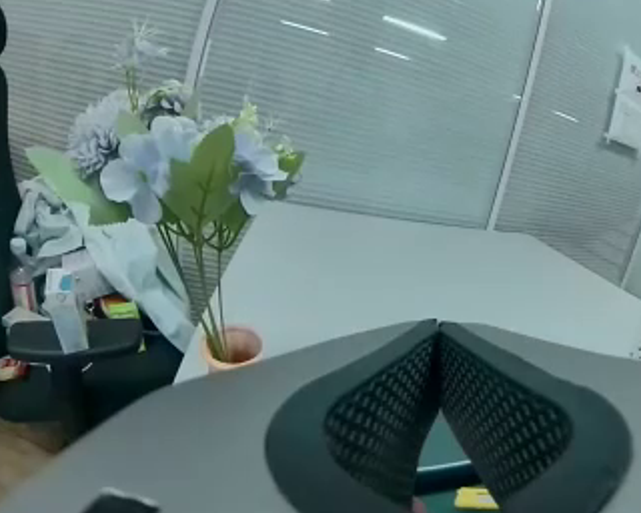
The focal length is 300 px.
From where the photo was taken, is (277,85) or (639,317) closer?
(639,317)

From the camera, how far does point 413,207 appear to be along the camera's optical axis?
1006 mm

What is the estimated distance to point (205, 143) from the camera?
5.62 inches

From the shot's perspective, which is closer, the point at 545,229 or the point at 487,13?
the point at 487,13

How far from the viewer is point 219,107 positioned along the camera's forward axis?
2.883 feet

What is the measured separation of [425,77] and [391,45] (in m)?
0.154

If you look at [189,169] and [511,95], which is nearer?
[189,169]

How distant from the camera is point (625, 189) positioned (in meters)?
0.995

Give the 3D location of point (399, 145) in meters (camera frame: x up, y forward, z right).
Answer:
(0.354, 0.913, 0.241)

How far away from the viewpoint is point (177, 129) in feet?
0.543

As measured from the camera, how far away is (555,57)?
0.734 metres

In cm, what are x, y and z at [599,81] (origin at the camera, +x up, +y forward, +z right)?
(71.2, 75.6, 115.9)

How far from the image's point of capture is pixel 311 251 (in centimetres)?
70.6

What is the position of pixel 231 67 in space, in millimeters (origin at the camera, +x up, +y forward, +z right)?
(528, 826, -303)

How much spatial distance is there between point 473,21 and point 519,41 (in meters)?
0.209

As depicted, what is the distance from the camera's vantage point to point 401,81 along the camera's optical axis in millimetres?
820

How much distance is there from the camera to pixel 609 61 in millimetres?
706

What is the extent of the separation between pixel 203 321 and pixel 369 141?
0.812 meters

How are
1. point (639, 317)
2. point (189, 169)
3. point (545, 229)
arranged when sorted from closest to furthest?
point (189, 169), point (639, 317), point (545, 229)

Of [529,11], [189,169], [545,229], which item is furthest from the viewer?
[545,229]

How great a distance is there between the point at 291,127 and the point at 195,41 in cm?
39.5

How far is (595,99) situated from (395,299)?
1.259 m

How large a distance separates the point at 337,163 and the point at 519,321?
2.275 ft
